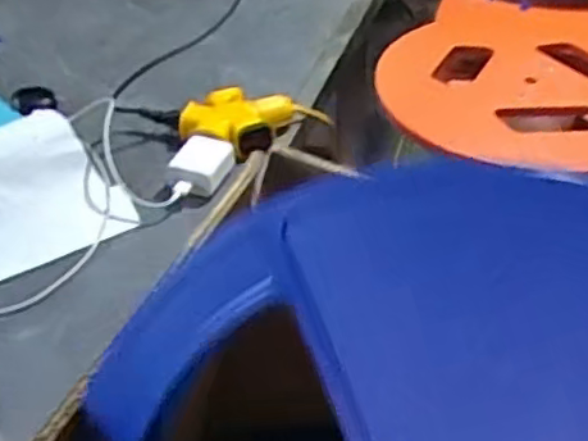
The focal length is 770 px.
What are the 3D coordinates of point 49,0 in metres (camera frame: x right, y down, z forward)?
(-0.332, -0.299, 1.045)

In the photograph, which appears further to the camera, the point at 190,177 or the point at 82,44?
the point at 82,44

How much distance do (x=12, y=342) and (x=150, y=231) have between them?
157 mm

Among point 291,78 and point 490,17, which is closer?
point 490,17

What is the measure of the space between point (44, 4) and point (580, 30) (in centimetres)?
68.8

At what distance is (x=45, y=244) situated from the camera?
695 millimetres

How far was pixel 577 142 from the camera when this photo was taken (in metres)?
0.69

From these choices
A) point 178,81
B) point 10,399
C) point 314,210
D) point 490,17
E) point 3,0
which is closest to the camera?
point 314,210

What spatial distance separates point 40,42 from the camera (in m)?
0.97

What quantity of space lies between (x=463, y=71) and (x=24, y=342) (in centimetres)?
48.3

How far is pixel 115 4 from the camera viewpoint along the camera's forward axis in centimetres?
106.0

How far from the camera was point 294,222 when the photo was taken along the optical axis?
0.830 feet

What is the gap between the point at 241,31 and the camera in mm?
934

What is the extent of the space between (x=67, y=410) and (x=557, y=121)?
1.687 feet

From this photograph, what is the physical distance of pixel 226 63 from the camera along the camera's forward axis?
928 mm

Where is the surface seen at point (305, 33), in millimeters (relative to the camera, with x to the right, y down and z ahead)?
(15, -247, 1015)

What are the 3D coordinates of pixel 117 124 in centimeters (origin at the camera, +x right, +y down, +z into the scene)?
(-18.4, -9.9, 79.9)

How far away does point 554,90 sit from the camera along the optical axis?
69.0cm

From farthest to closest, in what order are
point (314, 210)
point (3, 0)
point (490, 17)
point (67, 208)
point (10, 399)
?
point (3, 0) > point (490, 17) > point (67, 208) > point (10, 399) > point (314, 210)

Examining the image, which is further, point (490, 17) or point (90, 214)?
point (490, 17)

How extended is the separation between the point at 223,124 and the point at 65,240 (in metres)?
0.20

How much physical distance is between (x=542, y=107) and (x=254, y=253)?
48.1 cm

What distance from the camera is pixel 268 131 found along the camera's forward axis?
30.53 inches
